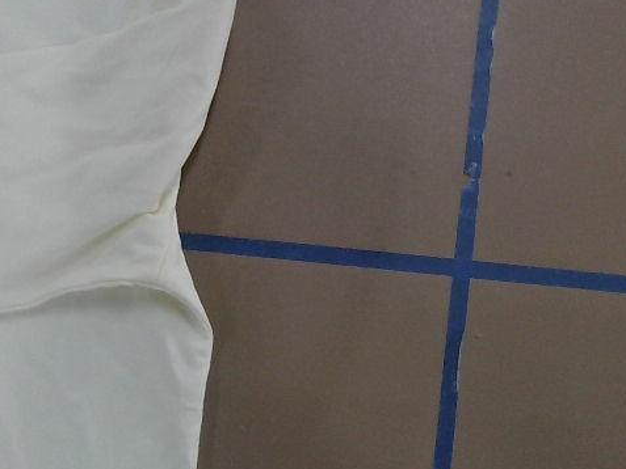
Measured from the camera, the surface at (331, 3) is 35.5 cm away.
From the lens, the surface at (92, 66) is about 35.2 cm away.
The range from the camera to the surface at (259, 104) is 35.1 cm.
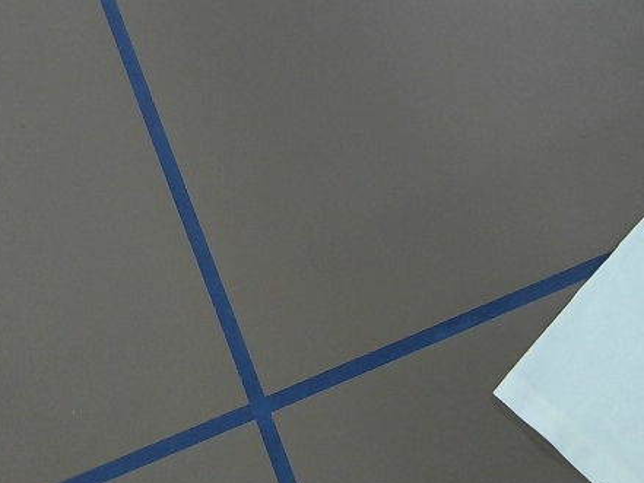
Measured from the camera, the surface at (225, 314) is 42.9 cm away.
From the lens, the surface at (539, 62) is about 45.0 cm away.
The range from the camera to the surface at (571, 108) is 44.3 cm.
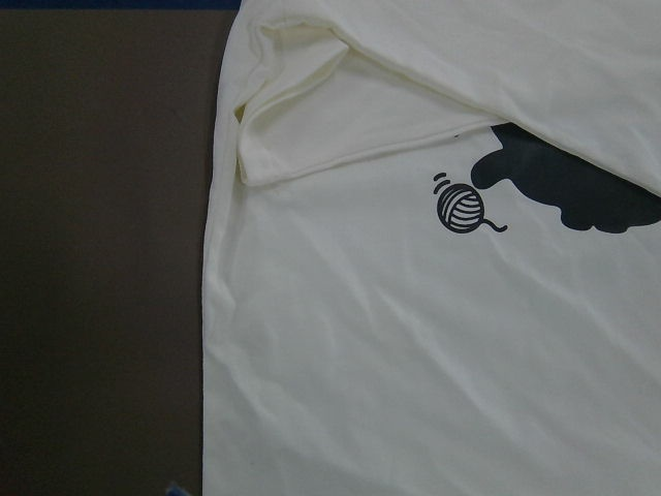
Measured from the camera, the surface at (285, 326) is 27.1 cm away.
From the lens, the surface at (606, 64) is about 32.3 cm away.
The range from the camera to the surface at (135, 197) is 26.9 cm.
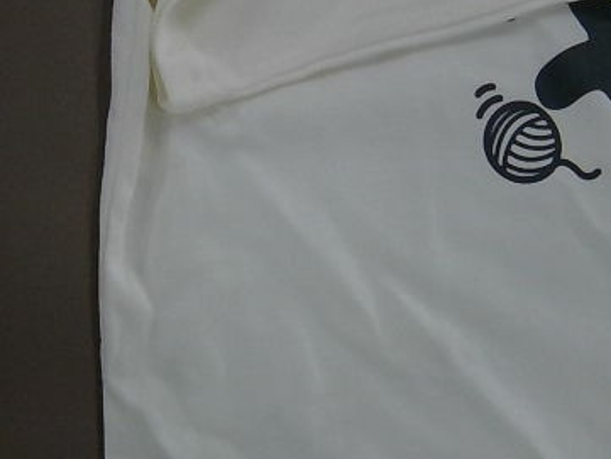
Measured from the camera, the surface at (352, 415) is 27.2 cm away.
From the lens, the surface at (158, 353) is about 26.2 cm away.
The range from the camera to the surface at (361, 458) is 27.1 cm.
